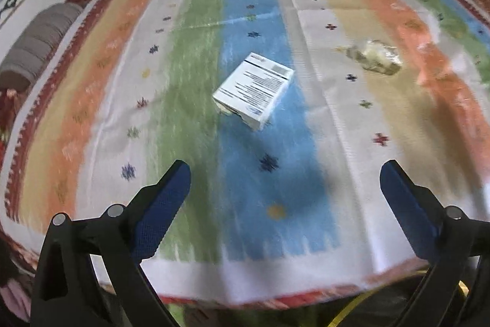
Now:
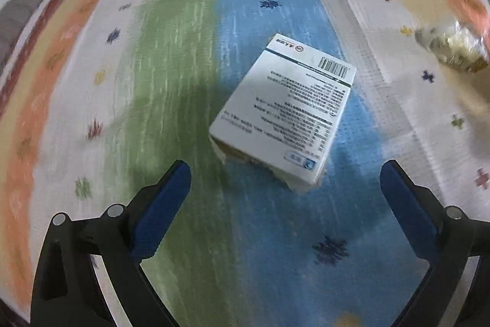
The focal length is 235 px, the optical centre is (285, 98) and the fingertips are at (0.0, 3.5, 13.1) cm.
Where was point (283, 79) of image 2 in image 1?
[251, 75]
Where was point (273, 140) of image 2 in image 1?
[242, 101]
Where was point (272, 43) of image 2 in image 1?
[248, 57]
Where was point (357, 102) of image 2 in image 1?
[294, 89]
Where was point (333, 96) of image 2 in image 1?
[276, 83]
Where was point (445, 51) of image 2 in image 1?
[365, 61]
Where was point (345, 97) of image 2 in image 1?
[283, 84]
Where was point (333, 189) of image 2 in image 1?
[273, 131]
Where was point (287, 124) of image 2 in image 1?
[250, 94]
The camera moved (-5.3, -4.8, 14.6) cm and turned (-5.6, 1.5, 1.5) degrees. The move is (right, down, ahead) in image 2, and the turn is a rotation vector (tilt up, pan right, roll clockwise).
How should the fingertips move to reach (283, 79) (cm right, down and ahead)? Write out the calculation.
Match in image 1: (251, 75)
Lens distortion: small
Without the rotation = (251, 75) rotated by (5.6, -1.5, -1.5) degrees = (243, 52)
Disparity in x = 243 − 283 = -40 px
Pixels from centre = 243 − 285 = -42 px
Depth = (focal length × move right − pixels from centre × move ahead) / disparity = (235 × (-5.3) − (-42) × 14.6) / (-40) = (-1245.5 − (-613.2)) / (-40) = -632.3 / (-40) = 15.8 cm
Right of the camera = (x − centre x) × depth / focal length = (283 − 285) × 15.8 / 235 = -0.1 cm
Down from the camera = (y − centre y) × depth / focal length = (79 − 98) × 15.8 / 235 = -1.3 cm
From the fingertips = (right, down, depth) − fingertips = (-0.1, -1.3, 15.8) − (0.0, 3.5, 13.1) = (-0.1, -4.8, 2.7) cm
Is that point where the fingertips would close? no
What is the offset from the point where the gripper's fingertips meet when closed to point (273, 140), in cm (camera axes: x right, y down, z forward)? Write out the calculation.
Match in image 1: (242, 101)
Lens distortion: small
Without the rotation = (242, 101) rotated by (5.6, -1.5, -1.5) degrees = (235, 79)
Disparity in y = 79 − 140 = -61 px
Pixels from centre = 79 − 98 = -19 px
Depth = (focal length × move down − pixels from centre × move ahead) / disparity = (235 × (-4.8) − (-19) × 14.6) / (-61) = (-1128 − (-277.4)) / (-61) = -850.6 / (-61) = 13.9 cm
Right of the camera = (x − centre x) × depth / focal length = (273 − 285) × 13.9 / 235 = -0.7 cm
Down from the camera = (y − centre y) × depth / focal length = (140 − 98) × 13.9 / 235 = 2.5 cm
From the fingertips = (right, down, depth) − fingertips = (-0.7, 2.5, 13.9) − (0.0, 3.5, 13.1) = (-0.7, -1.0, 0.8) cm
Is that point where the fingertips would close? maybe
